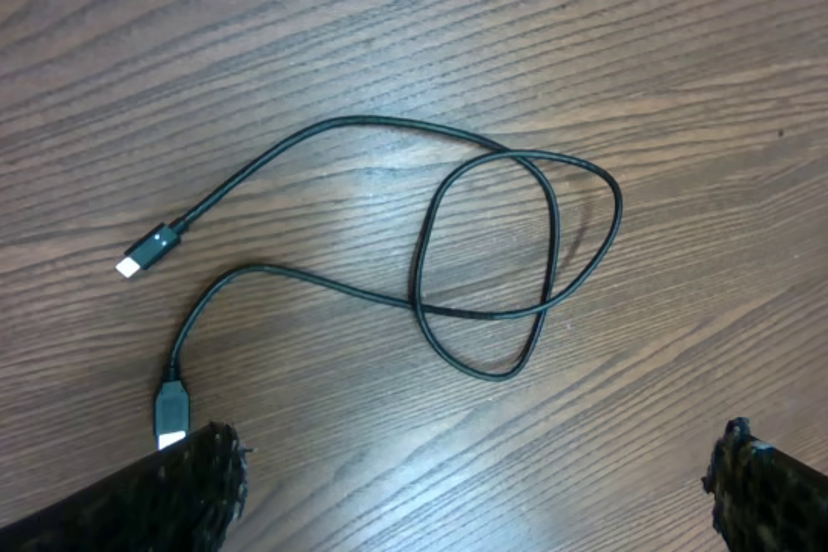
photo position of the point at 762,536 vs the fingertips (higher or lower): Lower.
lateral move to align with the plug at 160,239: 15.9 cm to the left.
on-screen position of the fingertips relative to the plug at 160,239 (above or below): Below.
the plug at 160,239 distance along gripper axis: 15.6 cm.
